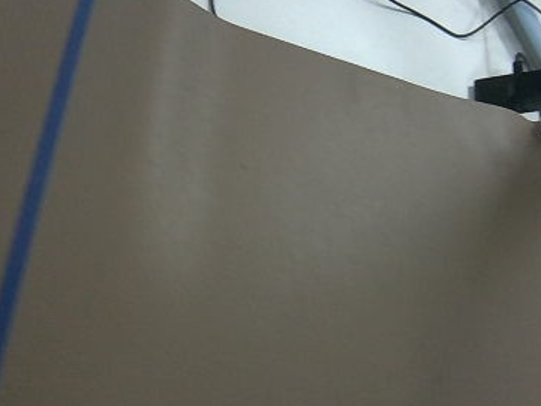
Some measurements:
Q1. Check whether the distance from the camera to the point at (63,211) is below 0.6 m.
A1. Yes

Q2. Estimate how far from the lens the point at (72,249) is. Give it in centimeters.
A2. Around 39.2 cm

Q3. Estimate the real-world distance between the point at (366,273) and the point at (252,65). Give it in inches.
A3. Around 6.6 in

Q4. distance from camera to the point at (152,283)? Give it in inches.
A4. Around 15.7 in

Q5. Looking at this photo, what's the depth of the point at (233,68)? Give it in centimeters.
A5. Around 48.6 cm

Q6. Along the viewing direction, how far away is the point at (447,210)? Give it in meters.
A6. Around 0.498 m

